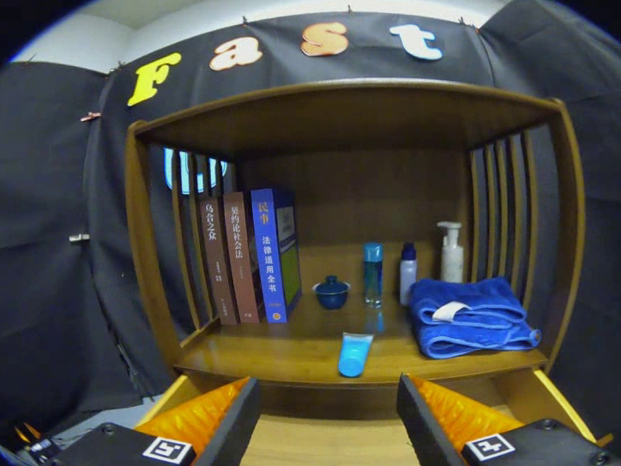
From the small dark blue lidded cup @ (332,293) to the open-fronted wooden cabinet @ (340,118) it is 35.1 cm.
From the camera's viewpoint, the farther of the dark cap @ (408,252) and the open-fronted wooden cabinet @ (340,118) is the dark cap.
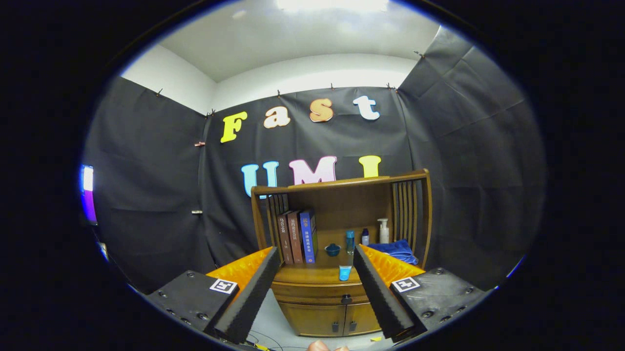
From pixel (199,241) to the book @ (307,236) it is 121.5 cm.
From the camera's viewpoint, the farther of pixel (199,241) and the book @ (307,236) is pixel (199,241).
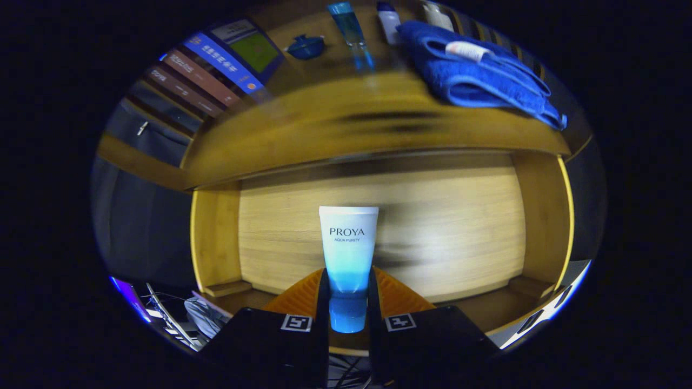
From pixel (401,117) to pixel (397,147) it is 3.3 cm.
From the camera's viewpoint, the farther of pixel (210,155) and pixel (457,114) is pixel (210,155).
